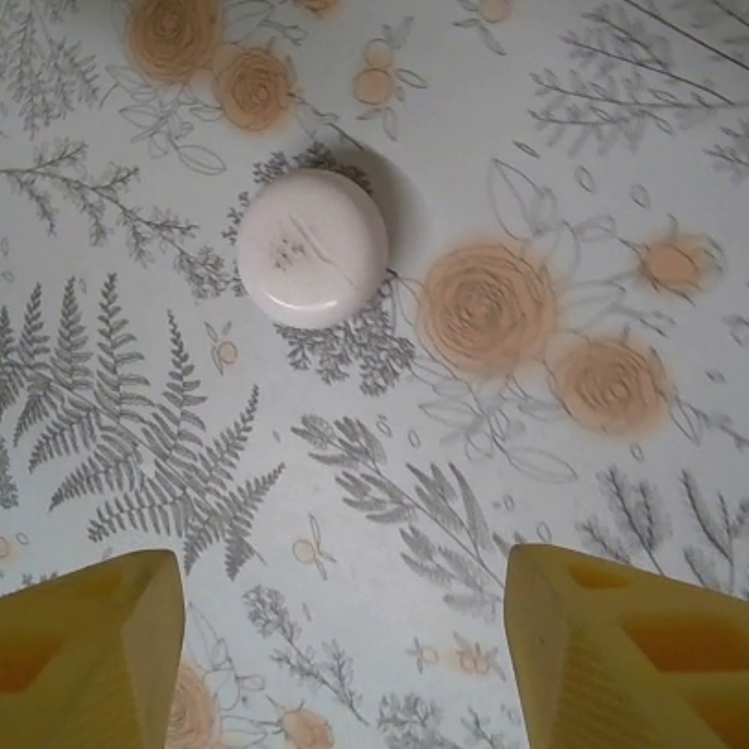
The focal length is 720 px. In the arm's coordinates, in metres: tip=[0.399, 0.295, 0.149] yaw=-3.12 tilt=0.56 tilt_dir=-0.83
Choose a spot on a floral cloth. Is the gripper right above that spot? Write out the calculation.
Floral cloth: at (615, 93)
Where the gripper would land: (508, 410)
Gap right in the picture: about 0.031 m
Gap up in the picture: about 0.090 m
Picture right, in the arm's axes = (cos(yaw), sin(yaw)) = (cos(-3.12), sin(-3.12)) = (-1.000, -0.022)
Picture up, in the arm's axes = (-sin(yaw), cos(yaw)) = (0.022, -1.000)
Move = gap right * picture right + gap up * picture up = 0.031 * (-1.000, -0.022) + 0.090 * (0.022, -1.000) = (-0.029, -0.091) m
New position = tip + move = (0.399, 0.295) + (-0.029, -0.091) = (0.370, 0.204) m
Distance to move = sqrt((-0.029)^2 + (-0.091)^2) = 0.096 m
Lined up (within 0.02 m)? 0.096 >= 0.02, so no
